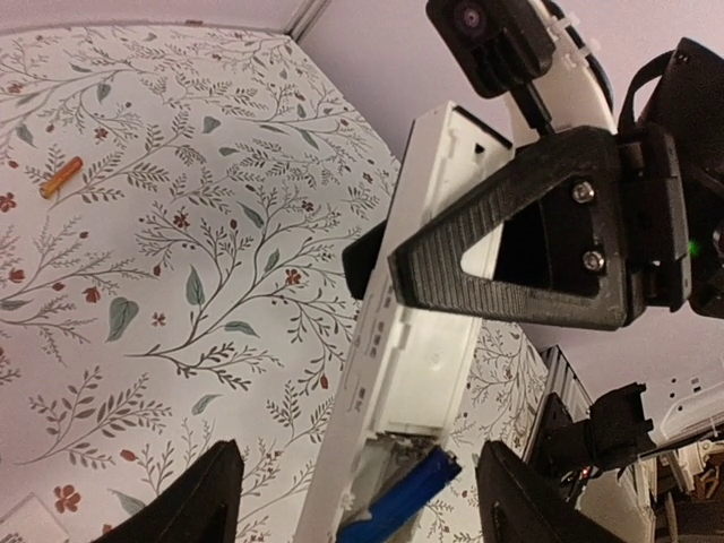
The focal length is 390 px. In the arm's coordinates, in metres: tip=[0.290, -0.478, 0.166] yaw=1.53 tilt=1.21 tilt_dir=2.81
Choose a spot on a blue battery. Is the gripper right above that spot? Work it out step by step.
Blue battery: at (398, 498)
Going straight down, the gripper lands at: (360, 465)
Gap right in the image ≈ 0.006 m
Gap up in the image ≈ -0.010 m
Image right, in the arm's axes = (cos(yaw), sin(yaw)) = (cos(1.53), sin(1.53)) = (0.041, 0.999)
Image up, in the arm's axes = (-sin(yaw), cos(yaw)) = (-0.999, 0.041)
Move = gap right × image right + gap up × image up = 0.006 × (0.041, 0.999) + (-0.010) × (-0.999, 0.041) = (0.010, 0.006) m
Goal = tip + move = (0.290, -0.478) + (0.010, 0.006) = (0.300, -0.472) m
Distance to move = √(0.010² + 0.006²) = 0.012 m
Lined up (within 0.02 m)? 0.012 < 0.02, so yes
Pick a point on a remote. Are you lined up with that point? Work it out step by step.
Remote: at (436, 158)
Going straight down, the gripper lands at: (360, 465)
Gap right in the image ≈ -0.013 m, after correcting for the viewing angle (in raw pixels, the point is right of the landing spot)
Gap up in the image ≈ 0.066 m
Image right, in the arm's axes = (cos(yaw), sin(yaw)) = (cos(1.53), sin(1.53)) = (0.041, 0.999)
Image up, in the arm's axes = (-sin(yaw), cos(yaw)) = (-0.999, 0.041)
Move = gap right × image right + gap up × image up = -0.013 × (0.041, 0.999) + 0.066 × (-0.999, 0.041) = (-0.066, -0.010) m
Goal = tip + move = (0.290, -0.478) + (-0.066, -0.010) = (0.224, -0.488) m
Distance to move = √((-0.066)² + (-0.010)²) = 0.067 m
Lined up (within 0.02 m)? 0.067 ≥ 0.02, so no
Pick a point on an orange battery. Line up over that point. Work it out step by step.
Orange battery: at (61, 177)
Going straight down, the gripper lands at: (360, 465)
Gap right in the image ≈ -0.160 m
Gap up in the image ≈ 0.173 m
Image right, in the arm's axes = (cos(yaw), sin(yaw)) = (cos(1.53), sin(1.53)) = (0.041, 0.999)
Image up, in the arm's axes = (-sin(yaw), cos(yaw)) = (-0.999, 0.041)
Move = gap right × image right + gap up × image up = -0.160 × (0.041, 0.999) + 0.173 × (-0.999, 0.041) = (-0.179, -0.153) m
Goal = tip + move = (0.290, -0.478) + (-0.179, -0.153) = (0.111, -0.631) m
Distance to move = √((-0.179)² + (-0.153)²) = 0.235 m
Lined up already (within 0.02 m)? 0.235 ≥ 0.02, so no
